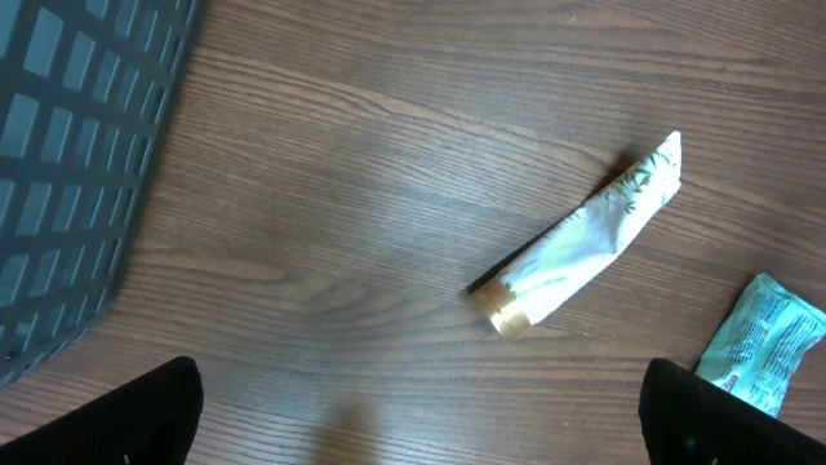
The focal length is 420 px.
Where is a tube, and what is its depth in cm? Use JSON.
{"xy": [589, 238], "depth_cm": 34.2}
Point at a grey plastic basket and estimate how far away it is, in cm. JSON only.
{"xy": [96, 53], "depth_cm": 21.3}
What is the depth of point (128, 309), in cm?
33.6
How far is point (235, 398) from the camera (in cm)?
34.7
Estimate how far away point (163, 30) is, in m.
0.27
